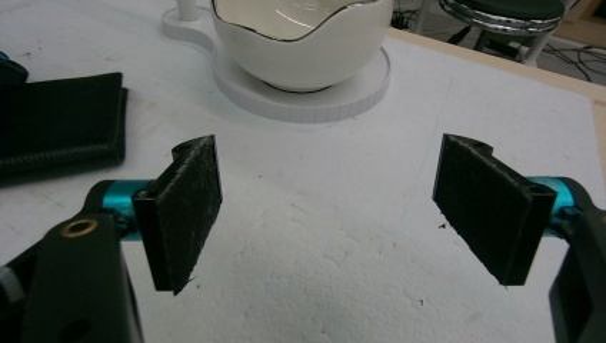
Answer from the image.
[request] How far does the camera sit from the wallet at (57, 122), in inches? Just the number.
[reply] 8.2
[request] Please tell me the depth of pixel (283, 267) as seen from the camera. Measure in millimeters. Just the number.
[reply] 167
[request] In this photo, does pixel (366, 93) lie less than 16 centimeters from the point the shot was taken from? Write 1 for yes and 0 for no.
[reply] 0
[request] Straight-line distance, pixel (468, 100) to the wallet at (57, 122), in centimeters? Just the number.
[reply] 32.7
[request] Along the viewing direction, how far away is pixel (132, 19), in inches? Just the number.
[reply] 14.0
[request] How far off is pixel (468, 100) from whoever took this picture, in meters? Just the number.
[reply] 0.284
